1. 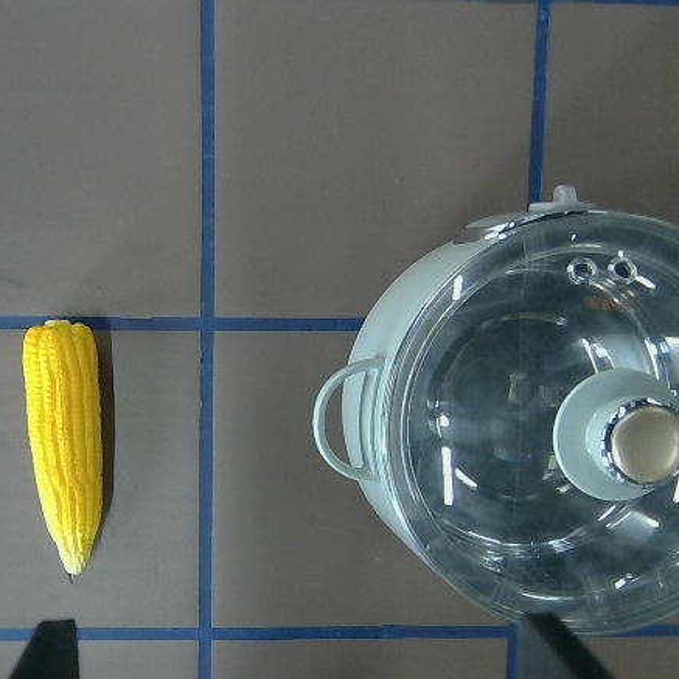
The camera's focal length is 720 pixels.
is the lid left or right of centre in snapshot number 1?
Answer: right
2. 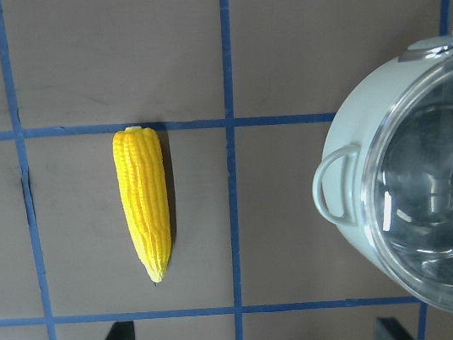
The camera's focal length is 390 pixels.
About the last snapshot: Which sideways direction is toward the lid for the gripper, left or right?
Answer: right
